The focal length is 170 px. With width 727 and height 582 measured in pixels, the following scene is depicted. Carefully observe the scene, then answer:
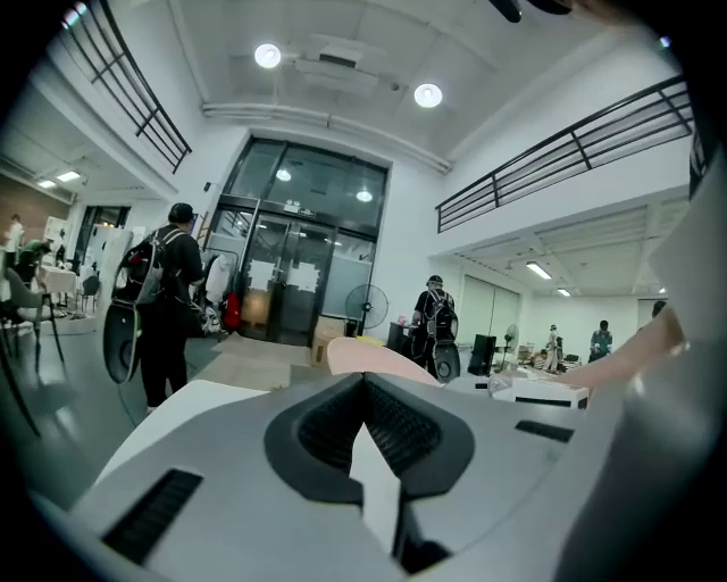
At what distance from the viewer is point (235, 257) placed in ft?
9.54

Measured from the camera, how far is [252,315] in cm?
325.1

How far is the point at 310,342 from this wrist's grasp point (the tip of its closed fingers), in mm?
3825

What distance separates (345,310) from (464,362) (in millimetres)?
3148

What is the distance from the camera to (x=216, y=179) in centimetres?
274.8

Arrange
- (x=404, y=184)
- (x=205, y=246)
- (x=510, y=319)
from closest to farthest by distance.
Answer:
1. (x=205, y=246)
2. (x=404, y=184)
3. (x=510, y=319)

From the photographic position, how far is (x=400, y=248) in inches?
154.47

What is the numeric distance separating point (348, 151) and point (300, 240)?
2706 millimetres

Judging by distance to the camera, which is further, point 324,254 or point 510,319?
point 510,319

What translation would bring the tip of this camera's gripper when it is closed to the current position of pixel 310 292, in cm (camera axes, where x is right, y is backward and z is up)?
(-110.5, -349.4, -6.2)

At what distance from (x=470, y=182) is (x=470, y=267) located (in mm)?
2419

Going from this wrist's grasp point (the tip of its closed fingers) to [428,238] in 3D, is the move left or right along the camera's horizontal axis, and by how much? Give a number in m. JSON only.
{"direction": "right", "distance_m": 1.699}

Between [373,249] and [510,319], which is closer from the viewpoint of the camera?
[373,249]

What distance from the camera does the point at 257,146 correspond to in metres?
3.36

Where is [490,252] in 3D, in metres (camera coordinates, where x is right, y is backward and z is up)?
(3.172, -3.653, 0.852)

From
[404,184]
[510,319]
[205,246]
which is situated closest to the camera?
[205,246]

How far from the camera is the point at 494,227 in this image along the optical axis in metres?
2.39

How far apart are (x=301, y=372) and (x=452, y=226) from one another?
422.5 centimetres

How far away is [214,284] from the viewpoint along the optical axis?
254.2cm

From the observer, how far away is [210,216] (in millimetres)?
2896

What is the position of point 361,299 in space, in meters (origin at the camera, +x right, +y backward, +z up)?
(-0.003, -3.728, -0.266)

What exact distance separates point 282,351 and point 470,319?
5187 mm

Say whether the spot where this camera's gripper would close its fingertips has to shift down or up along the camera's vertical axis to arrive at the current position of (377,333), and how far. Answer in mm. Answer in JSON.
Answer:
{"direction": "down", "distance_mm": 959}

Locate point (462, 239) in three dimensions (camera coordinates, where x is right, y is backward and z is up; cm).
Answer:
(201.2, -308.7, 95.9)

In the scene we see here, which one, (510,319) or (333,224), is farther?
(510,319)

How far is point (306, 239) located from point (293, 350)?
7.703 feet

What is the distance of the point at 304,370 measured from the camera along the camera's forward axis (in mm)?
2444
